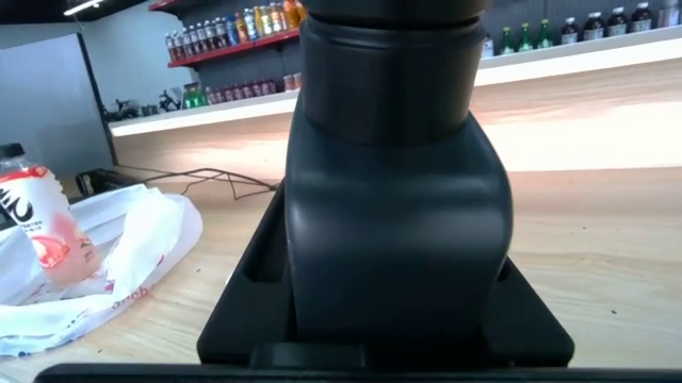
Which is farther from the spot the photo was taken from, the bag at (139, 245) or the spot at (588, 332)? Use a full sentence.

From the camera's viewpoint, the farther of the bag at (139, 245) and the spot at (588, 332) is the bag at (139, 245).

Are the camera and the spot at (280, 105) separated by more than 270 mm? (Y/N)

Y.

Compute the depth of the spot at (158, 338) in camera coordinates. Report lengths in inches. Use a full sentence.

From the lens, the spot at (158, 338) is about 13.9 in away.

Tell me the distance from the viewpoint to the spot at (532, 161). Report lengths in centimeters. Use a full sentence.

The spot at (532, 161) sits 50.7 cm from the camera.

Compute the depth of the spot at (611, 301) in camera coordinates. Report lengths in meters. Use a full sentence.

The z-distance from the camera to the spot at (611, 301) is 0.275 m.

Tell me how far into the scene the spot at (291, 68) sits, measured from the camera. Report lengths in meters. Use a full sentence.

The distance from the camera to the spot at (291, 68) is 2.181 m.

